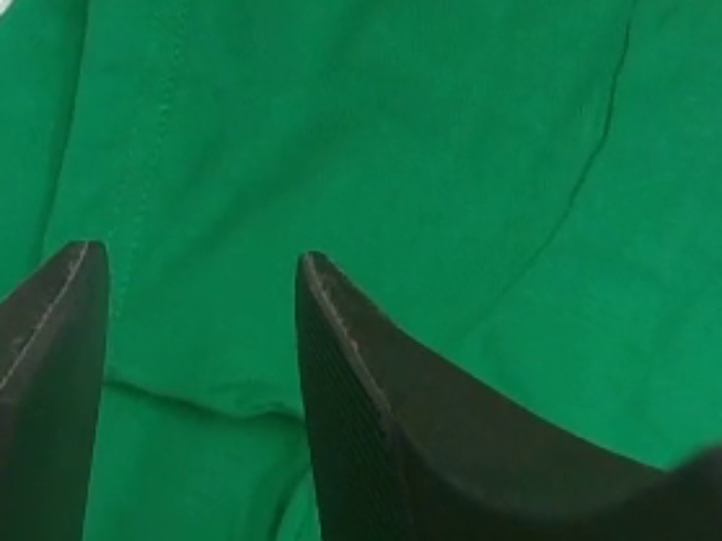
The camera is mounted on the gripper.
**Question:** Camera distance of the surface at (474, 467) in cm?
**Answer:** 7.6 centimetres

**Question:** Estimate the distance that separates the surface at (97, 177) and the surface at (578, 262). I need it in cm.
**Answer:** 12.6 centimetres

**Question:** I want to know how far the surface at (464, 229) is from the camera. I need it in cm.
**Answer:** 26.6 centimetres

